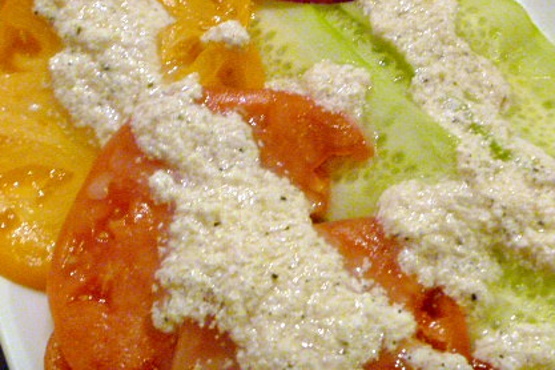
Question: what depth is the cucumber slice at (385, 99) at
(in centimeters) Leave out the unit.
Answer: 34.0

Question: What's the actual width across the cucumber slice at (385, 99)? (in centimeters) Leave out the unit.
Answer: 3.9

